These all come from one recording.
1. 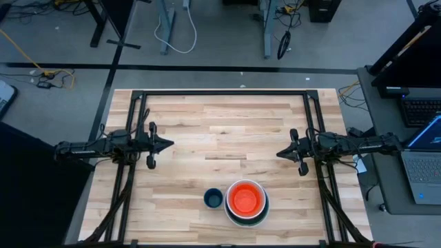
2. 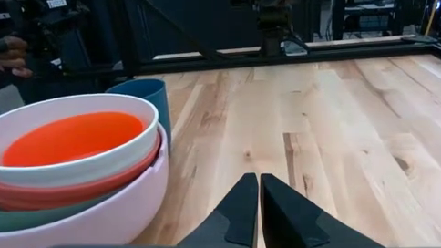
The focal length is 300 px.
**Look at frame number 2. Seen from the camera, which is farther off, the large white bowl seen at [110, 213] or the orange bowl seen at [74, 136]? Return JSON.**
{"answer": "orange bowl"}

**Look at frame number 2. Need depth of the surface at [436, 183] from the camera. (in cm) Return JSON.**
{"answer_cm": 31.0}

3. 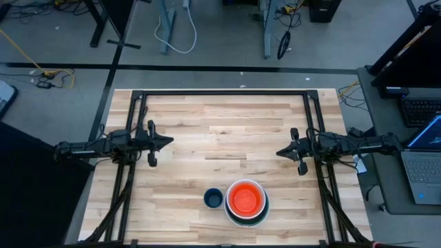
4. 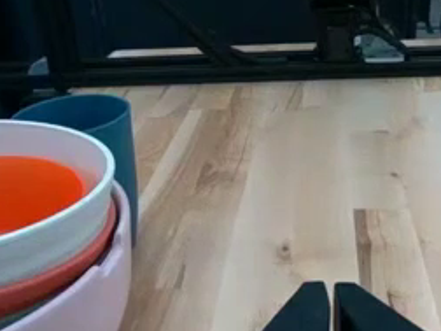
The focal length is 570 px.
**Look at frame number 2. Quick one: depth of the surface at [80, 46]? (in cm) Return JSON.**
{"answer_cm": 157.4}

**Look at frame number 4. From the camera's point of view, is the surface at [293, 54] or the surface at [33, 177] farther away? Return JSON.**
{"answer": "surface at [293, 54]"}

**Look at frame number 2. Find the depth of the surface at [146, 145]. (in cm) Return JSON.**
{"answer_cm": 24.5}

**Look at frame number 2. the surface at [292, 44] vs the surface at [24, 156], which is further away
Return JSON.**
{"answer": "surface at [292, 44]"}

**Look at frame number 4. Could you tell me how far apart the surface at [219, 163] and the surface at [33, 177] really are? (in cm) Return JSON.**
{"answer_cm": 24.0}

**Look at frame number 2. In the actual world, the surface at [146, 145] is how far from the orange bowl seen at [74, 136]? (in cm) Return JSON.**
{"answer_cm": 11.9}

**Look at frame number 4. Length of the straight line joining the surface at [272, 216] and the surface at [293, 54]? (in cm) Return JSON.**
{"answer_cm": 39.9}

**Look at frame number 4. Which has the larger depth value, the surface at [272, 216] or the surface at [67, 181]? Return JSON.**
{"answer": "surface at [272, 216]"}

